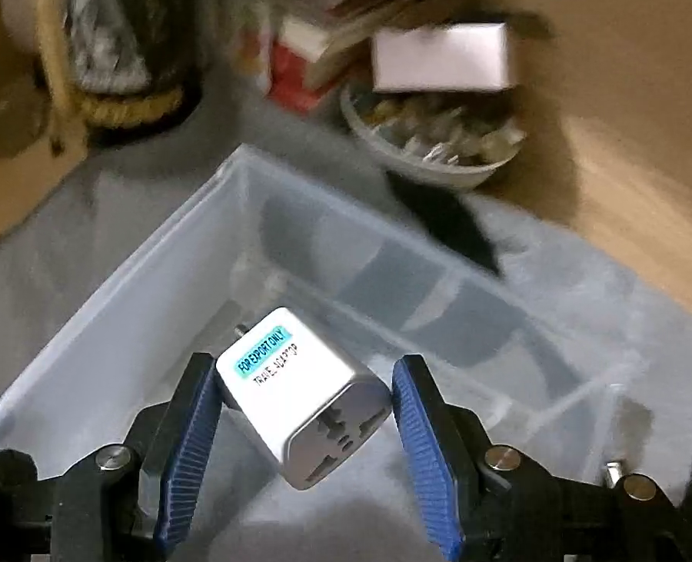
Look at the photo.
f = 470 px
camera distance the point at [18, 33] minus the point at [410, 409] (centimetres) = 17
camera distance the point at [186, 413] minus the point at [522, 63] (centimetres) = -18
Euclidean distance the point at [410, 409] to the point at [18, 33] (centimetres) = 39
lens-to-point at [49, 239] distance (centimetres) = 22
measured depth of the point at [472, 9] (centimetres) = 22
